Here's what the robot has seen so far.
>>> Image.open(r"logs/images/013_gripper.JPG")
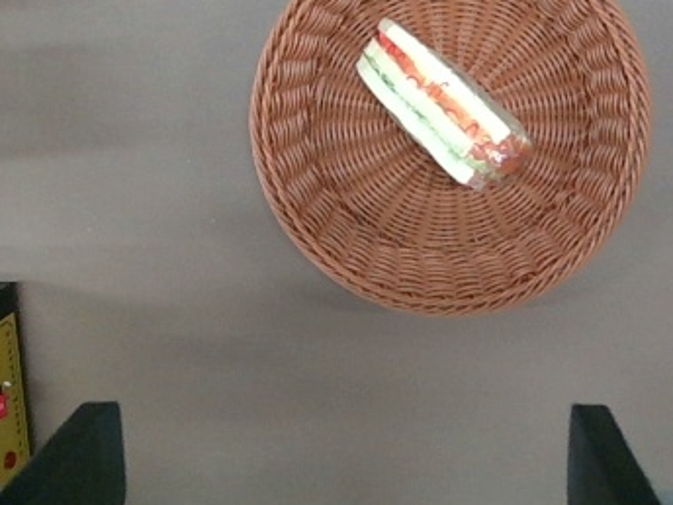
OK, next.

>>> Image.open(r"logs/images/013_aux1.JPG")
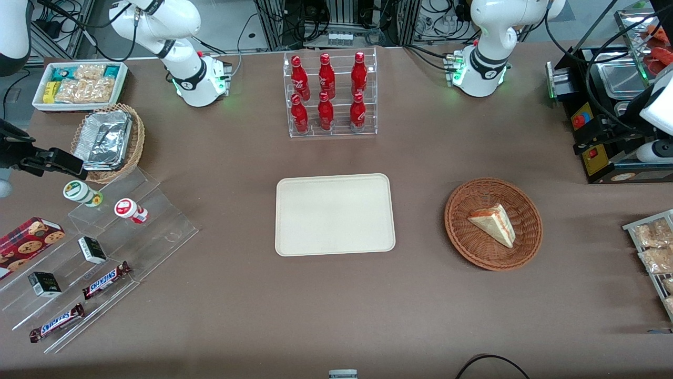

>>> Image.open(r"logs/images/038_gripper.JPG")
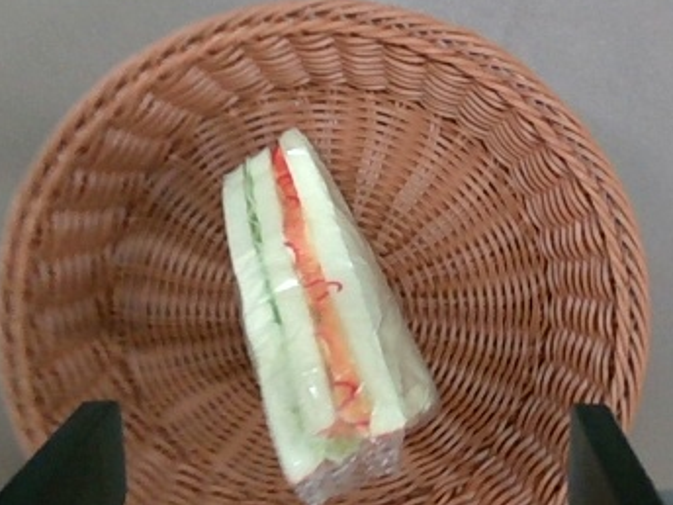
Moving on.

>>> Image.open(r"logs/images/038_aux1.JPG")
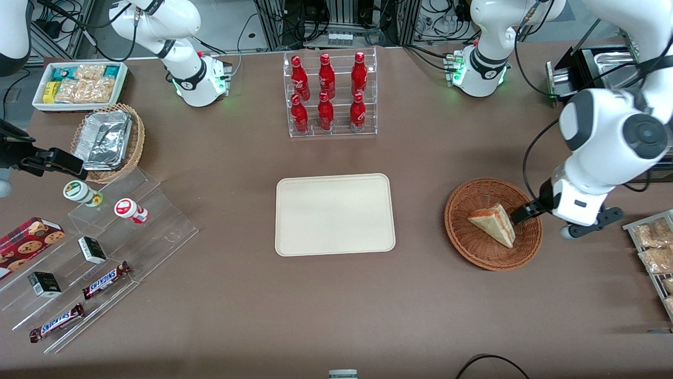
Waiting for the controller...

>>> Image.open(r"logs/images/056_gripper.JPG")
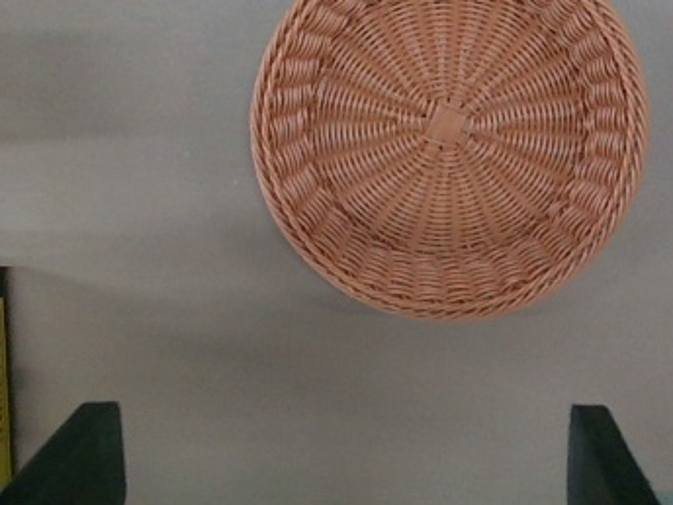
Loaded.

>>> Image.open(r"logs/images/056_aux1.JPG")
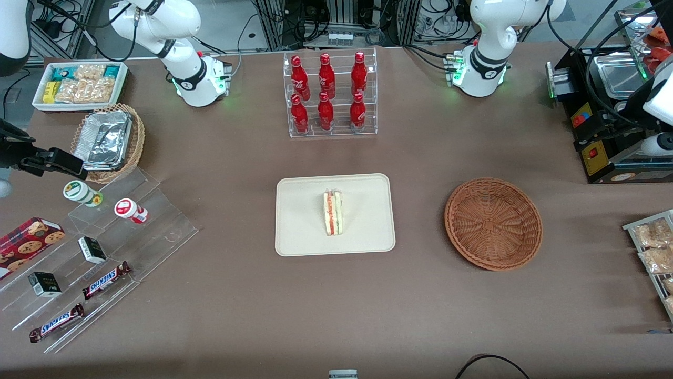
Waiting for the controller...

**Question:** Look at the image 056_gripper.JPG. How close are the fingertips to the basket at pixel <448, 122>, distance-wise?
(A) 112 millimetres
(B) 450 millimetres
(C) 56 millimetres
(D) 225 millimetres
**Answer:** (B) 450 millimetres

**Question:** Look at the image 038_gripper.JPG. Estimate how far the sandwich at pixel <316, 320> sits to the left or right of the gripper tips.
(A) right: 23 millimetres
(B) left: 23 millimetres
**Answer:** (B) left: 23 millimetres

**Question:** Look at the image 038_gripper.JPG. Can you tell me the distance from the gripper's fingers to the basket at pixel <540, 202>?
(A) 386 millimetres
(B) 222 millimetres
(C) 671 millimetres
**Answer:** (B) 222 millimetres

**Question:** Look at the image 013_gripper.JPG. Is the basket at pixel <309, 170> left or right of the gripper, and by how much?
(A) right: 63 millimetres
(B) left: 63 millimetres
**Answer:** (B) left: 63 millimetres

